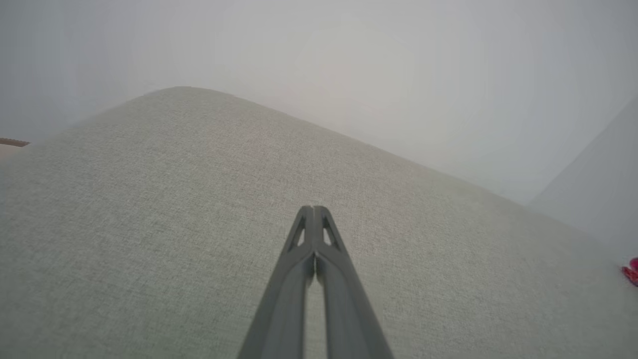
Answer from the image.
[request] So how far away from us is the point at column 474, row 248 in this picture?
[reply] 29.3 cm
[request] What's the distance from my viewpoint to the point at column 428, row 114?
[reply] 61.4 cm
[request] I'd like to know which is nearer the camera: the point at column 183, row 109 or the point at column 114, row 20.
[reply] The point at column 183, row 109
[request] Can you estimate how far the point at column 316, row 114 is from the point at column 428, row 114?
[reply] 28.2 cm
